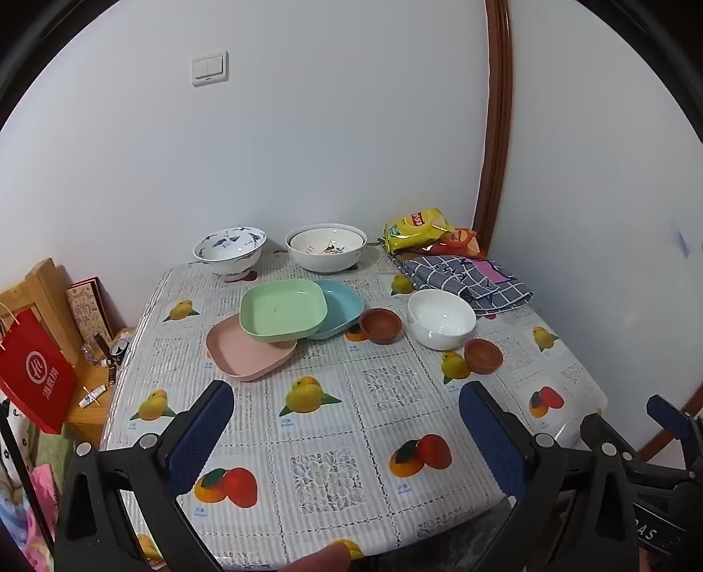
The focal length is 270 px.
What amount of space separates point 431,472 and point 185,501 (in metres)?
0.308

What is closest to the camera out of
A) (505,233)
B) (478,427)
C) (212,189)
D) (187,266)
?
(478,427)

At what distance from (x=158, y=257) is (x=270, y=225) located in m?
0.350

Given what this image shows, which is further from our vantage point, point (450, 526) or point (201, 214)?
point (201, 214)

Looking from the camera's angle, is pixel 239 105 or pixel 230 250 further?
pixel 230 250

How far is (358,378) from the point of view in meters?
0.396

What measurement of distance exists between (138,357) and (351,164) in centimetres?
66.7

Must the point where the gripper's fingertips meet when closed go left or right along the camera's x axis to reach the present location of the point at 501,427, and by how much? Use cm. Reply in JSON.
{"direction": "right", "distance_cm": 5.4}

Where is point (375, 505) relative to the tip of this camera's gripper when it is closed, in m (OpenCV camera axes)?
(0.033, 0.192, 0.115)

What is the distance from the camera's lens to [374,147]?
628 millimetres

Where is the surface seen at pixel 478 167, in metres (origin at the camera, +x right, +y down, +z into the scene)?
(0.422, -0.444, 0.716)

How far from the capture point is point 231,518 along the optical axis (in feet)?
0.712

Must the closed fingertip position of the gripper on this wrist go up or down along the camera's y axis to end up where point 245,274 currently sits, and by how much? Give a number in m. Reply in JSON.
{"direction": "up", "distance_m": 0.108}

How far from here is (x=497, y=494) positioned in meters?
0.242

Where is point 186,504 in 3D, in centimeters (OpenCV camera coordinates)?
(-19.4, 23.9, 21.6)

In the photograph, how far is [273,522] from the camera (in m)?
0.222

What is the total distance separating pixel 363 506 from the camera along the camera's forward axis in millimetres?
245

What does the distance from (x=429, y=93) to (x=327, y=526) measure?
0.924 m

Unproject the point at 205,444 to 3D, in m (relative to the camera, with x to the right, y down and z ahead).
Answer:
(-0.050, 0.049, 0.077)

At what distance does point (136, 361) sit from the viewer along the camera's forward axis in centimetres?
38.2

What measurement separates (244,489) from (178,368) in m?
0.238

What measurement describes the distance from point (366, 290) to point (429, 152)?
460 millimetres

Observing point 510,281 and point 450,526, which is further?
point 510,281

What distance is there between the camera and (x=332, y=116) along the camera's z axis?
55.5cm

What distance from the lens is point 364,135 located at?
60.3cm

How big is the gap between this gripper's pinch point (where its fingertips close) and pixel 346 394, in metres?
0.260

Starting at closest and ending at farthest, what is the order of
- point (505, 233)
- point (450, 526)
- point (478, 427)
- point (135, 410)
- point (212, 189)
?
point (478, 427) → point (450, 526) → point (135, 410) → point (212, 189) → point (505, 233)
